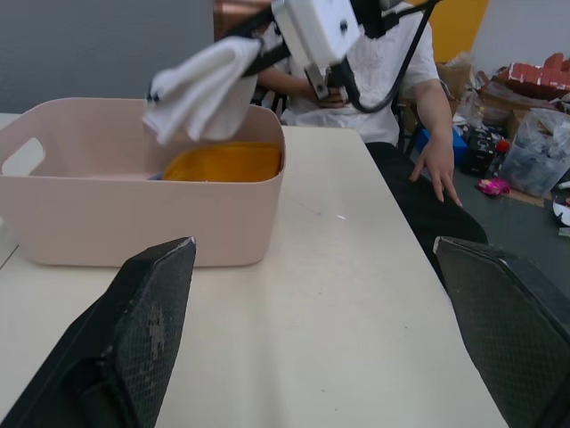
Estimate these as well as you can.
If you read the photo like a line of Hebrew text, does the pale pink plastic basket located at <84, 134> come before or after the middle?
After.
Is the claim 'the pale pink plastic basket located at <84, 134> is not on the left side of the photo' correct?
No.
